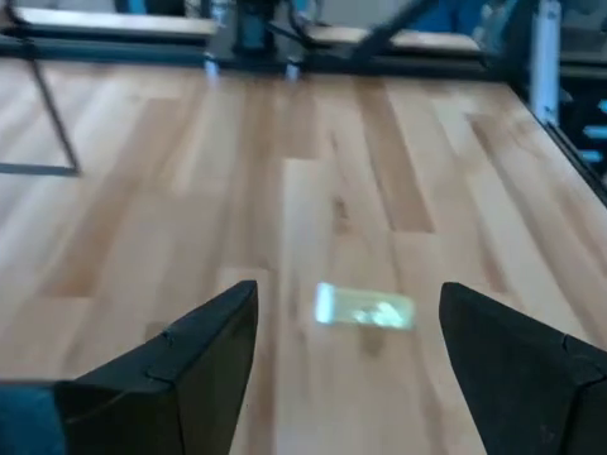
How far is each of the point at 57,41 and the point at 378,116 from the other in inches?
17.31

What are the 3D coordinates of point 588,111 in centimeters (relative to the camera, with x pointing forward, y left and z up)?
(58.0, -41.9, 17.0)

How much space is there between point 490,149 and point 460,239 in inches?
6.24

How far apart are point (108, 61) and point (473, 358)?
23.85 inches

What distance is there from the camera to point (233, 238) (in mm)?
335

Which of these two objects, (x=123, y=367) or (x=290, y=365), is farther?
(x=290, y=365)

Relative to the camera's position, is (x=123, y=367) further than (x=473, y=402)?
No

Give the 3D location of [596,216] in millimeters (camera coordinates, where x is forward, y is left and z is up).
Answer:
(372, -276, 10)

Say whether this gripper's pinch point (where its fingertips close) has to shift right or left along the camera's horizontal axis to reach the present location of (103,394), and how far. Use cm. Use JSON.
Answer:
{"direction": "left", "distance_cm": 3.4}

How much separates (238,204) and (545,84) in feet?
1.365

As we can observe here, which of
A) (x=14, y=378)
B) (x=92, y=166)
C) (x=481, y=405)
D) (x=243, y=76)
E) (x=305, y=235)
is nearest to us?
(x=481, y=405)

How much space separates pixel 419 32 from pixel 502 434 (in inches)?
27.19

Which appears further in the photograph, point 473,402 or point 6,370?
point 6,370

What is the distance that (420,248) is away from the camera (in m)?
0.335

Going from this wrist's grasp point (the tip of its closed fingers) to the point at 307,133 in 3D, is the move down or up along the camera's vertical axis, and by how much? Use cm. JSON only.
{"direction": "up", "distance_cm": 12.3}

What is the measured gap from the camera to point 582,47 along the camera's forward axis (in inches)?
24.09

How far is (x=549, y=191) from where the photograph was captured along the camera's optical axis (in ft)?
1.305

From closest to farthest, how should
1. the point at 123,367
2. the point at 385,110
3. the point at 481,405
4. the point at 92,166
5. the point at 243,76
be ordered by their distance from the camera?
the point at 123,367, the point at 481,405, the point at 92,166, the point at 385,110, the point at 243,76

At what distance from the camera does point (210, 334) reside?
7.4 cm

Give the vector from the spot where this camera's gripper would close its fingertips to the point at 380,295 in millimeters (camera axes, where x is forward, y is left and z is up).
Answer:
(173, -39, -27)

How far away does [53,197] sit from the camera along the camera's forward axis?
1.181 feet

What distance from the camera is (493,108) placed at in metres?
0.517

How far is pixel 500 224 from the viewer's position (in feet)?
1.178

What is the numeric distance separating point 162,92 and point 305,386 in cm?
40.2

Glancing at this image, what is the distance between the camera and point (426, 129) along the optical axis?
47.1 centimetres

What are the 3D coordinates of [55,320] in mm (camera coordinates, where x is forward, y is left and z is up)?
(274, 163, -61)

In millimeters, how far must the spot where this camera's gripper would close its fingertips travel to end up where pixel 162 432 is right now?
65
